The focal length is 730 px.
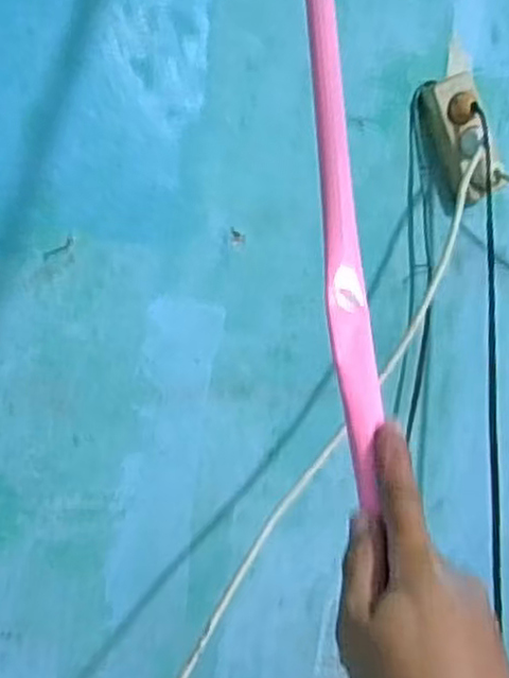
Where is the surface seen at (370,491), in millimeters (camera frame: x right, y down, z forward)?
(59, 81, 394)

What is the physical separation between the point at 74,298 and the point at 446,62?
0.58 m

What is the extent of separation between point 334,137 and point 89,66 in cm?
45.6

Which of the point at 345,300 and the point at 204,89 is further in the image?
the point at 204,89

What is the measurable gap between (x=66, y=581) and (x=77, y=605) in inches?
1.45

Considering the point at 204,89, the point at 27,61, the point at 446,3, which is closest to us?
the point at 27,61

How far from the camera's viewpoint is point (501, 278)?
1.07 meters

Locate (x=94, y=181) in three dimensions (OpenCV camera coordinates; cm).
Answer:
(-19.0, -18.5, 84.7)

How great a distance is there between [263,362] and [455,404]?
29.2cm

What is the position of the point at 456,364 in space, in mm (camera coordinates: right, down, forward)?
(274, 37, 1053)

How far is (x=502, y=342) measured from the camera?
1.09 m

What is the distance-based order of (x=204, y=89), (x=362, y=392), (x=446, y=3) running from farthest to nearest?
(x=446, y=3), (x=204, y=89), (x=362, y=392)

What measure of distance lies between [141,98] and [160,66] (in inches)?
1.81

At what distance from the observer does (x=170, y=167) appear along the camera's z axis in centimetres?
88.4

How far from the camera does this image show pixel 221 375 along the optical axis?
3.057 feet

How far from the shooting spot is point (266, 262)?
934 millimetres

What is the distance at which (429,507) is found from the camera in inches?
41.35

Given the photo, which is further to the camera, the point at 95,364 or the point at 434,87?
the point at 434,87

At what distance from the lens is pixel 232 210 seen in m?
0.91

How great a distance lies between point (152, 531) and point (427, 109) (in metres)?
0.65

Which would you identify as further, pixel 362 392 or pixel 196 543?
pixel 196 543

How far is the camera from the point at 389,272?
3.342ft

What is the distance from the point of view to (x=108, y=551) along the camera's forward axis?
2.946ft
